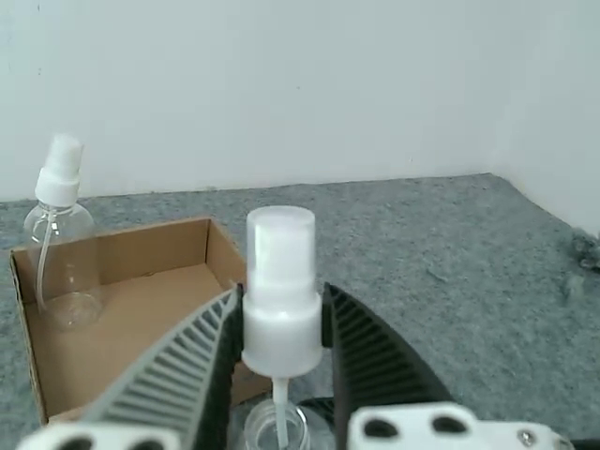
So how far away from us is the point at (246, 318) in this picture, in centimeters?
Approx. 12.0 cm
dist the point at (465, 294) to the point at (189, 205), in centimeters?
Approx. 33.6 cm
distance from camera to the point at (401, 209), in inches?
Approx. 23.4 in
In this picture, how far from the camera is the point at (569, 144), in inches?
Approx. 25.3 in
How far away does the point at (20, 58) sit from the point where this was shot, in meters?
Approx. 0.408 m
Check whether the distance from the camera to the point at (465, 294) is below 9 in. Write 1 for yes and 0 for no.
0
